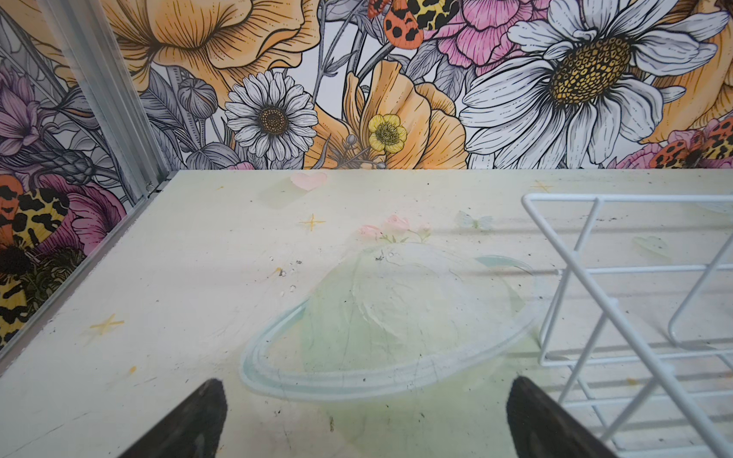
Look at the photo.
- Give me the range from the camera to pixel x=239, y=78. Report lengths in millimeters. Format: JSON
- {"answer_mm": 391}
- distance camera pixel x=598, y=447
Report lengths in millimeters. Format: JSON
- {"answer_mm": 66}
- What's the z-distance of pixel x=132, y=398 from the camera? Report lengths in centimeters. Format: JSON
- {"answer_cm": 19.3}
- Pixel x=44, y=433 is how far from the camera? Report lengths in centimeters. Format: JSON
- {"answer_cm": 17.7}
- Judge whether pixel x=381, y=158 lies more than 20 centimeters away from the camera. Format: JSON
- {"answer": true}
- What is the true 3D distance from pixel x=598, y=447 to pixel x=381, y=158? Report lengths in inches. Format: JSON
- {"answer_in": 16.9}
